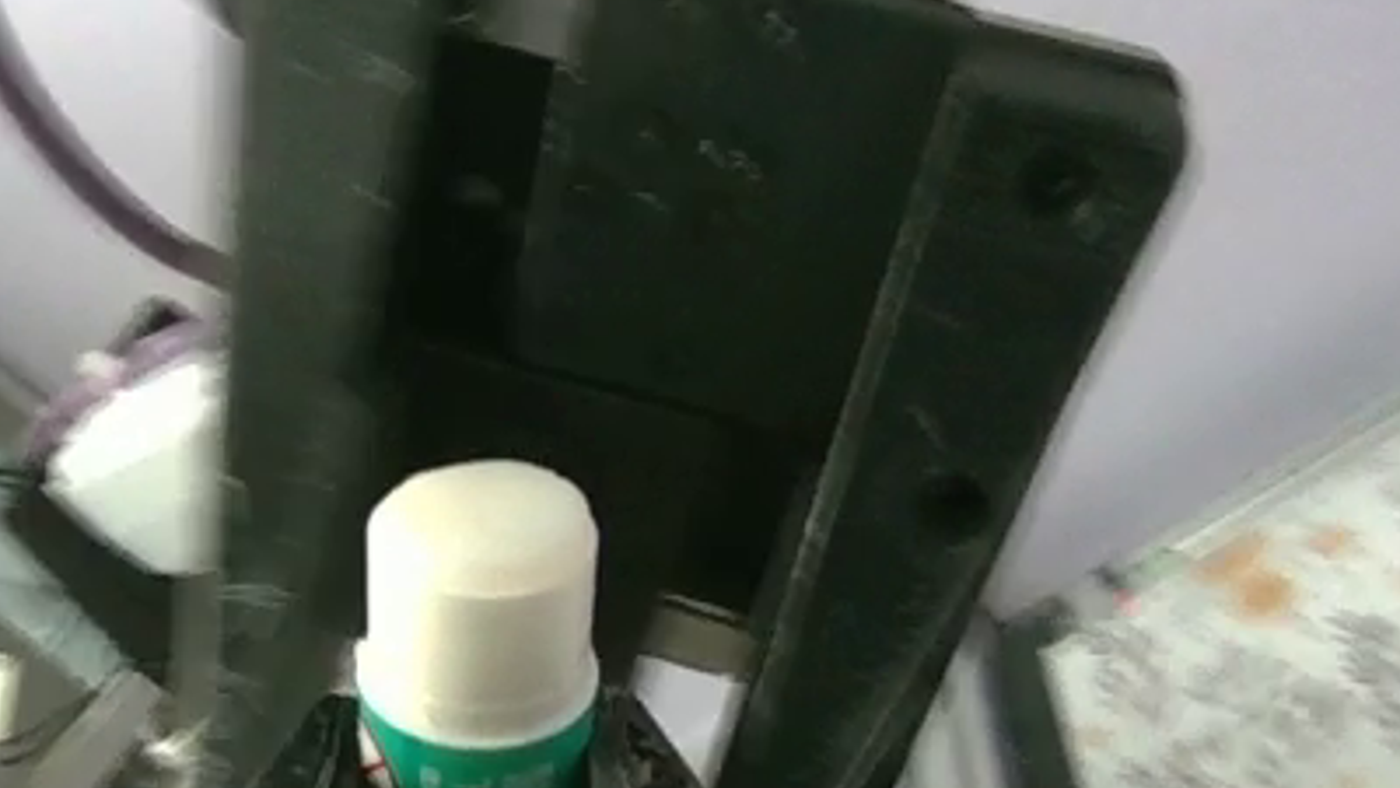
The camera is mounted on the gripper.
1. I'm curious how wide the small white cap at pixel (474, 660) is. I need it in inches.
0.7 inches
